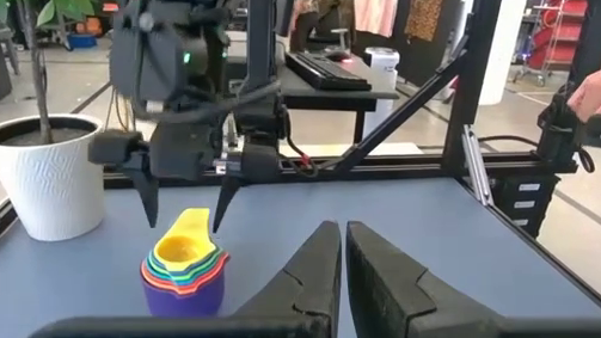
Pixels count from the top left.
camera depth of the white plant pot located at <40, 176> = 45.2 cm.
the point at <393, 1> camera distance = 480.1 cm.
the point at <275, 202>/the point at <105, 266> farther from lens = The point at <275, 202>.
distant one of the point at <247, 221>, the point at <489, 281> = The point at <247, 221>.
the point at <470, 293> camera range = 45.3 cm.
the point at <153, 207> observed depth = 42.4 cm.
